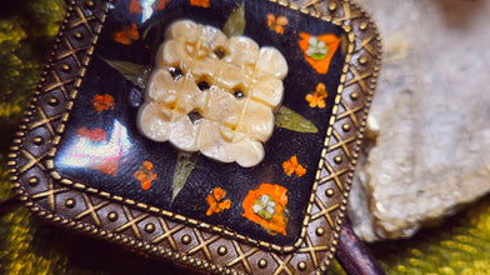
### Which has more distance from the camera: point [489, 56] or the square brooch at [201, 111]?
point [489, 56]

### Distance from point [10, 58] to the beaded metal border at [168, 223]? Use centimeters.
3

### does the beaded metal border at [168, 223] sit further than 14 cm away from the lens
no

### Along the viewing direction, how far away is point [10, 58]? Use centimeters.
9

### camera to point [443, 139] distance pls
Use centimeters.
10

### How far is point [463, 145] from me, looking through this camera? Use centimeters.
10

